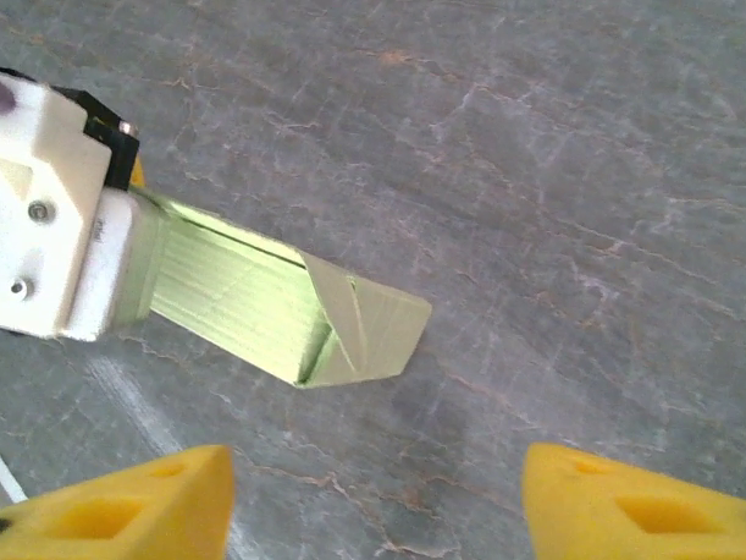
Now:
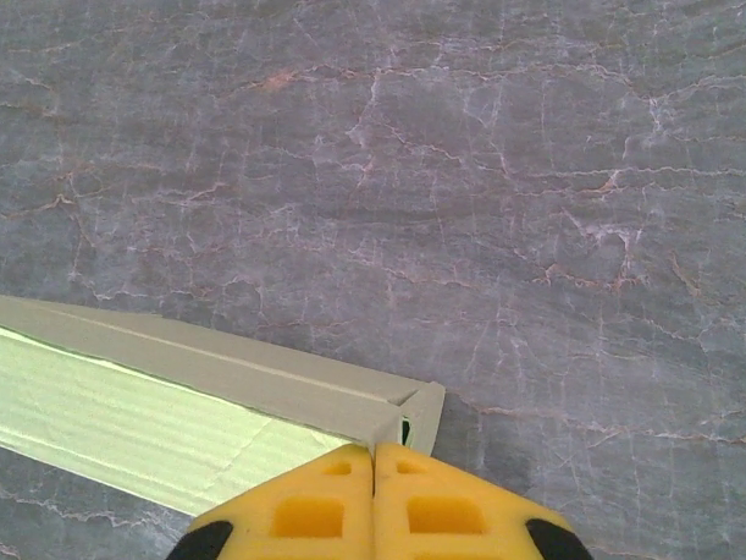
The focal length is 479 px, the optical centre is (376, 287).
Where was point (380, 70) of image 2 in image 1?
[476, 85]
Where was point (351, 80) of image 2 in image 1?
[450, 83]
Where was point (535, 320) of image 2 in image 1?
[513, 326]
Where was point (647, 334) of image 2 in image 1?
[589, 368]
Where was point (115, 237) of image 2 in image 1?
[215, 132]
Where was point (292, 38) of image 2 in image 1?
[417, 27]
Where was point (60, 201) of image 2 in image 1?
[180, 83]
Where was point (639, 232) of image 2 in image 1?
[616, 294]
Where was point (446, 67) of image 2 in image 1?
[529, 106]
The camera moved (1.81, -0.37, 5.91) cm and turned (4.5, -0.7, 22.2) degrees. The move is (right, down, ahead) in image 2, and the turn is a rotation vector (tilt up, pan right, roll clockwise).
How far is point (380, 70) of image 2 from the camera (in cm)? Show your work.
In image 1: (476, 85)
Lens distortion: small
With the camera's turn undone = (476, 85) rotated by (-4.5, 0.7, -22.2) degrees = (404, 104)
Disparity in y = 104 − 70 = 34 px
Pixels from centre = 104 − 287 = -183 px
Depth = (focal length × move down − pixels from centre × move ahead) ÷ disparity = (479 × (-0.37) − (-183) × 5.91) ÷ 34 = (-177.23 − (-1081.53)) ÷ 34 = 904.3 ÷ 34 = 26.6 cm
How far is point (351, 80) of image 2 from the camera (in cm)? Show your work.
In image 1: (450, 83)
Lens distortion: small
With the camera's turn undone = (450, 83) rotated by (-4.5, 0.7, -22.2) degrees = (380, 112)
Disparity in y = 112 − 80 = 32 px
Pixels from centre = 112 − 287 = -175 px
Depth = (focal length × move down − pixels from centre × move ahead) ÷ disparity = (479 × (-0.37) − (-175) × 5.91) ÷ 32 = (-177.23 − (-1034.25)) ÷ 32 = 857.02 ÷ 32 = 26.8 cm
